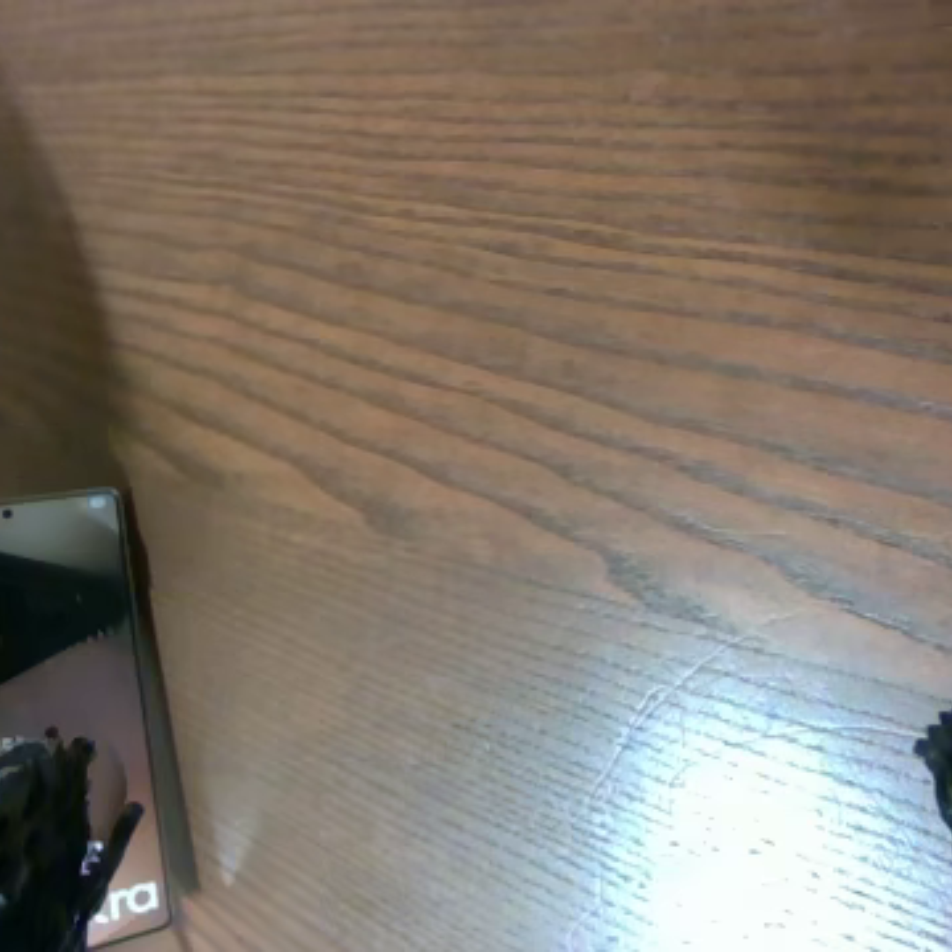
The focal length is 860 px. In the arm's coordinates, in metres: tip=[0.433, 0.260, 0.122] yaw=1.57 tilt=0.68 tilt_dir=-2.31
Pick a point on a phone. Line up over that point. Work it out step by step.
Phone: pixel (85, 691)
Where the gripper would land: (763, 623)
Gap right in the image ~ -0.238 m
Gap up in the image ~ -0.044 m
Image right, in the arm's axes = (cos(yaw), sin(yaw)) = (cos(1.57), sin(1.57)) = (0.001, 1.000)
Image up, in the arm's axes = (-sin(yaw), cos(yaw)) = (-1.000, 0.001)
Move = gap right * image right + gap up * image up = -0.238 * (0.001, 1.000) + (-0.044) * (-1.000, 0.001) = (0.044, -0.238) m
New position = tip + move = (0.433, 0.260) + (0.044, -0.238) = (0.477, 0.022) m
Length of the move = sqrt(0.044**2 + (-0.238)**2) = 0.242 m
Lined up already (within 0.02 m)? 0.242 >= 0.02, so no
